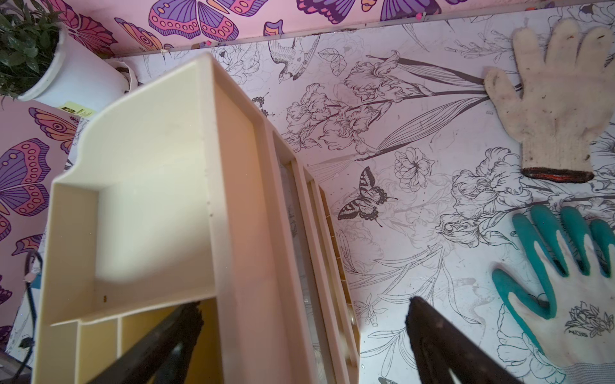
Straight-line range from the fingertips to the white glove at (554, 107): 41.6 cm.
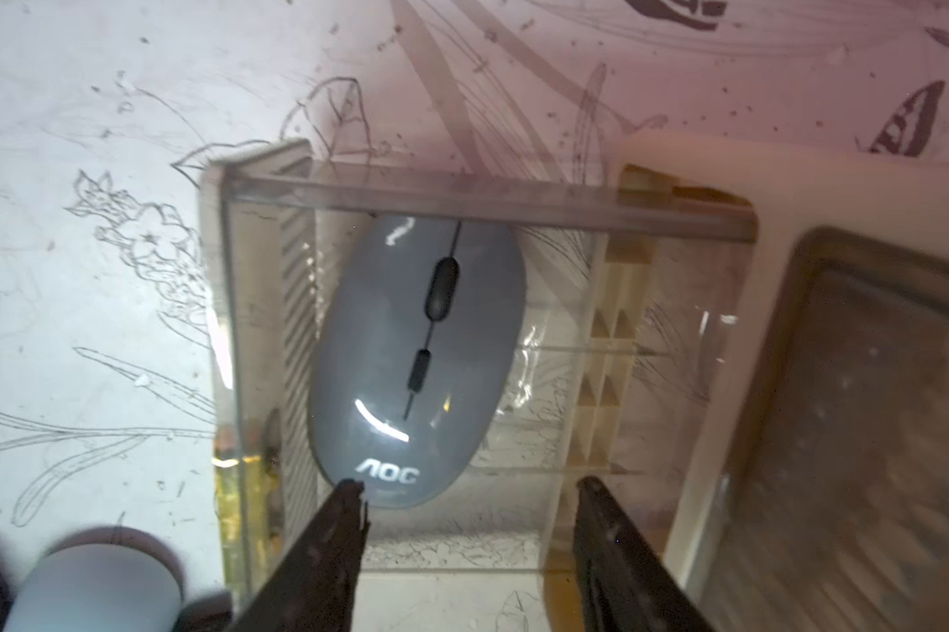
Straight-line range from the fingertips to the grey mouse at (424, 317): 5.1 cm.
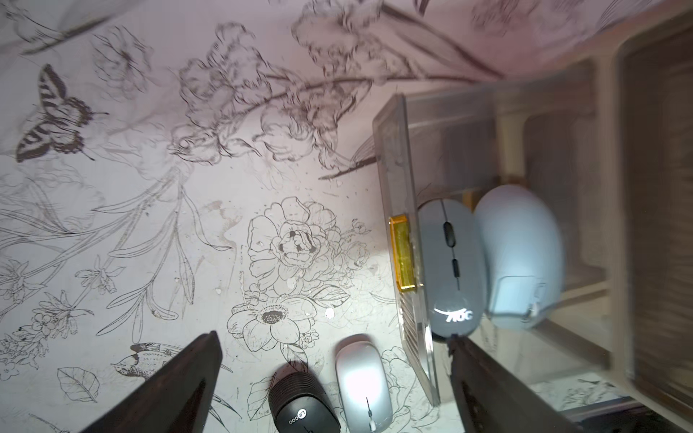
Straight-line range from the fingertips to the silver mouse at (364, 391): 23.0 cm.
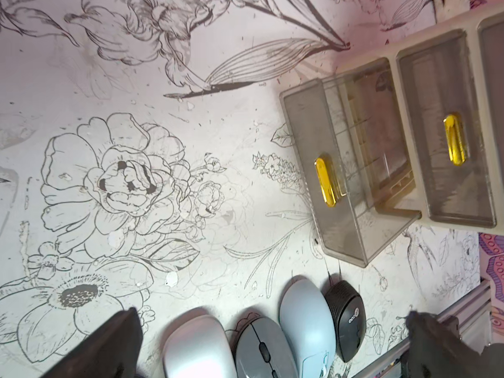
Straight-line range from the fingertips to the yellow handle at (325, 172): 20.4 cm.
